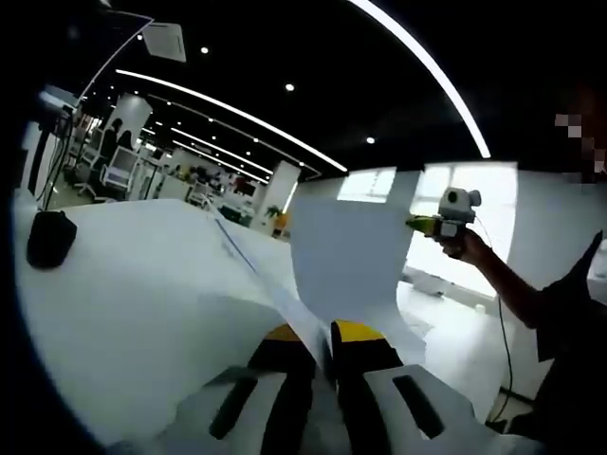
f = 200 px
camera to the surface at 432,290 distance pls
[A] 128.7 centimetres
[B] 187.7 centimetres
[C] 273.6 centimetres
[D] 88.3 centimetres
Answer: [D] 88.3 centimetres
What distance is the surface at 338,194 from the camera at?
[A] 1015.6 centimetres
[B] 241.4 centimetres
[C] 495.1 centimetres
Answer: [C] 495.1 centimetres
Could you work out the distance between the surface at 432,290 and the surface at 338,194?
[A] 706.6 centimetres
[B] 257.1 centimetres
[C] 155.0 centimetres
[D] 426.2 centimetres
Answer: [D] 426.2 centimetres
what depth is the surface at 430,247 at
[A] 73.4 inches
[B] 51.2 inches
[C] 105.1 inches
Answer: [C] 105.1 inches
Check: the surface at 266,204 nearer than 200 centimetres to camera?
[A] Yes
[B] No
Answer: [B] No
